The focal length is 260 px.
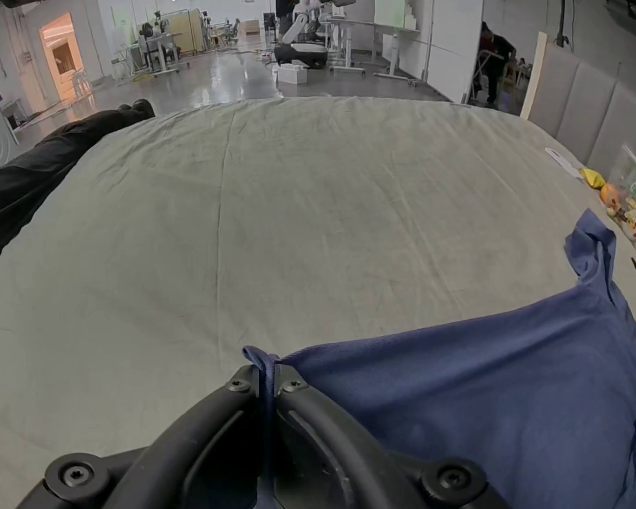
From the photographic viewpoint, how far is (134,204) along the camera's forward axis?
0.315m

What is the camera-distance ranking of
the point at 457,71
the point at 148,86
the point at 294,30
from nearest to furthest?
1. the point at 457,71
2. the point at 294,30
3. the point at 148,86

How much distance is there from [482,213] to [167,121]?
705 millimetres

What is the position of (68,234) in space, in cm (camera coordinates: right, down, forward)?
(-36.1, -3.1, 26.8)

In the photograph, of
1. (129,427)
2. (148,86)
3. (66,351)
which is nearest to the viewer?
(129,427)

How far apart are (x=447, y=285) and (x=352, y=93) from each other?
8.492 feet

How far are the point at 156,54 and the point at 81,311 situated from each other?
19.367 ft

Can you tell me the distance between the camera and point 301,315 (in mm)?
226

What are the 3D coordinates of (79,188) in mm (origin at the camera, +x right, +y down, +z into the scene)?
(-440, -127, 348)

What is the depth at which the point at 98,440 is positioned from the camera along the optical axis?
125 millimetres

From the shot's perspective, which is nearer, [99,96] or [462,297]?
[462,297]

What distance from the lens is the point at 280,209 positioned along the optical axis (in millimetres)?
317

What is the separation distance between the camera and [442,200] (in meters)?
0.354

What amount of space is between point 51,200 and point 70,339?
1.199ft

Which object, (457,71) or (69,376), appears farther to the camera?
(457,71)

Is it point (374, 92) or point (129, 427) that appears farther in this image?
point (374, 92)

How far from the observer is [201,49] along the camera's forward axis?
4576 mm

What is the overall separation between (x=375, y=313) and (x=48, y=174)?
2.205ft

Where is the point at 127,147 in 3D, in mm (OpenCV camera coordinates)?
(-411, -243, 450)

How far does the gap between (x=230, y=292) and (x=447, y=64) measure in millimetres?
3206

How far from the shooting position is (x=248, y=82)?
8.595ft

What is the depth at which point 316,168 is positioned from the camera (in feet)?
1.262

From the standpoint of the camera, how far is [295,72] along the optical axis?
92.58 inches
